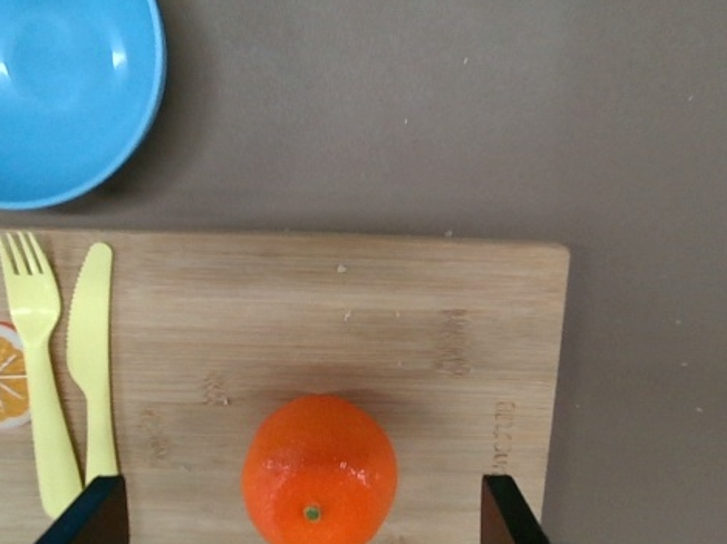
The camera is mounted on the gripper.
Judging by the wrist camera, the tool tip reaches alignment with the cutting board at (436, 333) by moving up.
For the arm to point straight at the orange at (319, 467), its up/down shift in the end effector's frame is 3.8 cm down.
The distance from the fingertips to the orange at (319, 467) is 10.5 cm.
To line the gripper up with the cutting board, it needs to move 5.8 cm to the right.
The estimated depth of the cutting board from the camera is 30.9 cm.
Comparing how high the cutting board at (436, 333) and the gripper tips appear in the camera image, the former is higher.
